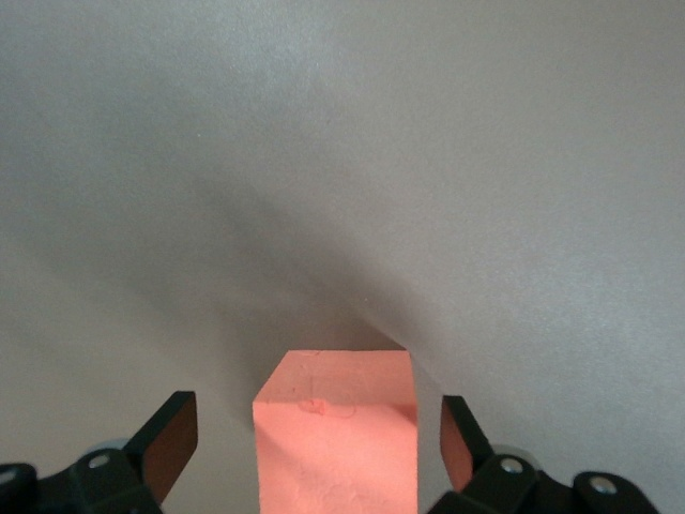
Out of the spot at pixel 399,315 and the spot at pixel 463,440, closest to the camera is the spot at pixel 463,440.
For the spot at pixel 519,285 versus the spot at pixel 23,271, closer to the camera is the spot at pixel 519,285.
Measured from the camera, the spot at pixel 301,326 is 20.7 cm away.
